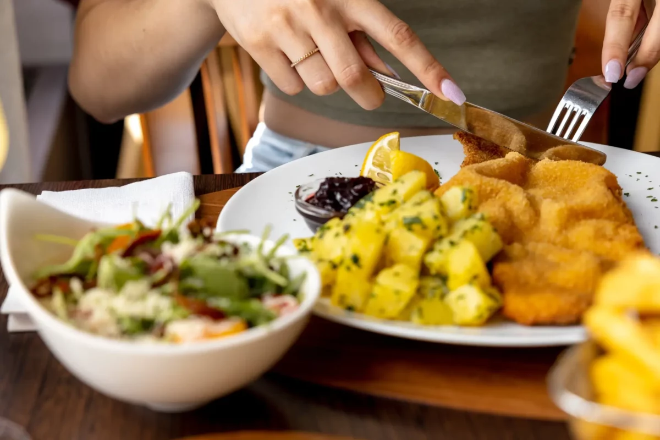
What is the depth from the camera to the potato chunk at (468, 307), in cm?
93.7
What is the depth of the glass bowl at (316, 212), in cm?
101.9
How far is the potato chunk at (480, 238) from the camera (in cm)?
95.3
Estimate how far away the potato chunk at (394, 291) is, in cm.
93.9
